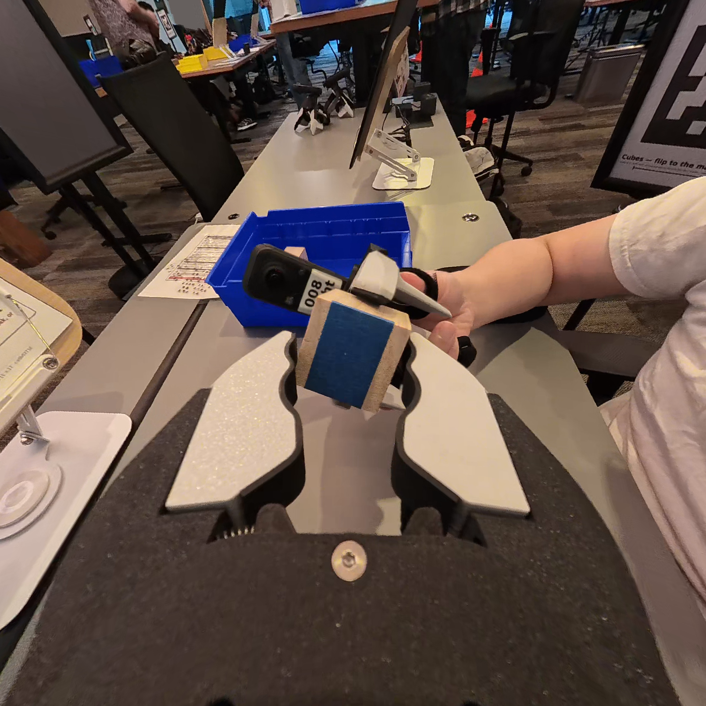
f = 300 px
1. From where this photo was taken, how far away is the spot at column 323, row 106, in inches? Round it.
53 in
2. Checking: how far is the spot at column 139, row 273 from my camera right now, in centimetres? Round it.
183 cm
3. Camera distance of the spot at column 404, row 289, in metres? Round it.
0.15 m
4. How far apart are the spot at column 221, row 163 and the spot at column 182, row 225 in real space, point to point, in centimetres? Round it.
151 cm
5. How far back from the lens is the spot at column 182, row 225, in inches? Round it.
95 in
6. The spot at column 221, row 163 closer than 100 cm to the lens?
no
